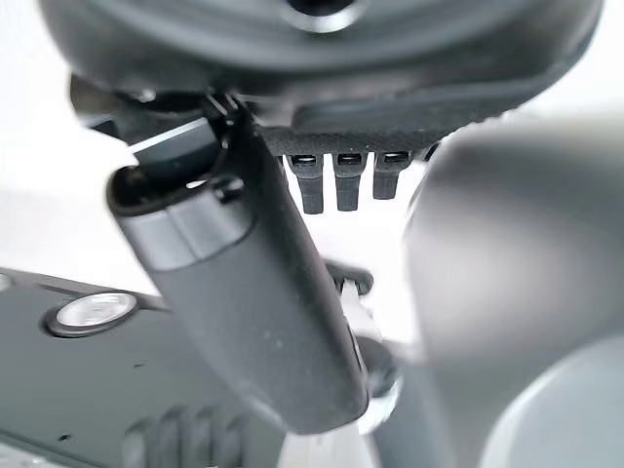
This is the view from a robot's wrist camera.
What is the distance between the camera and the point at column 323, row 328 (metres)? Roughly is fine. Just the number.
0.08
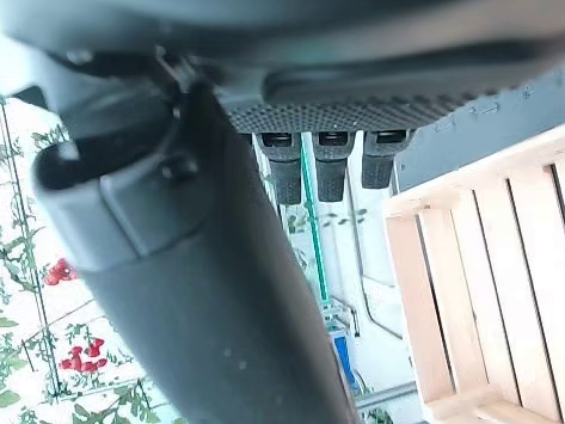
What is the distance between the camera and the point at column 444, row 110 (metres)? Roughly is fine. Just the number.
0.07
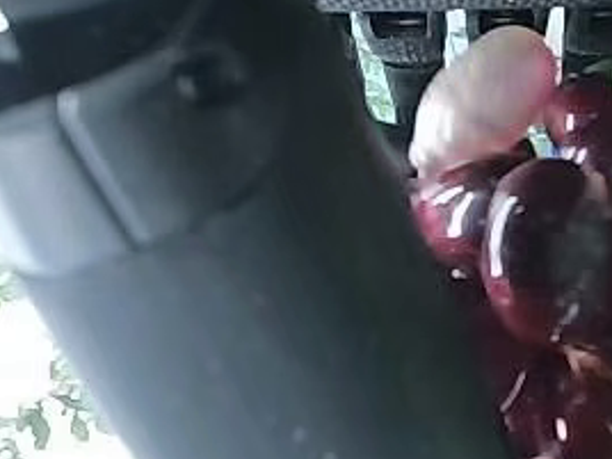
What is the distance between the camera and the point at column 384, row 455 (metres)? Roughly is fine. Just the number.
0.07
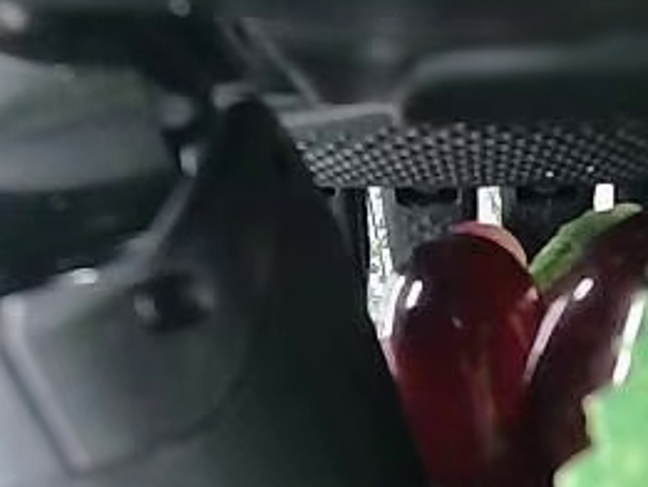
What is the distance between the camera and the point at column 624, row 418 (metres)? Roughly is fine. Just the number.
0.06
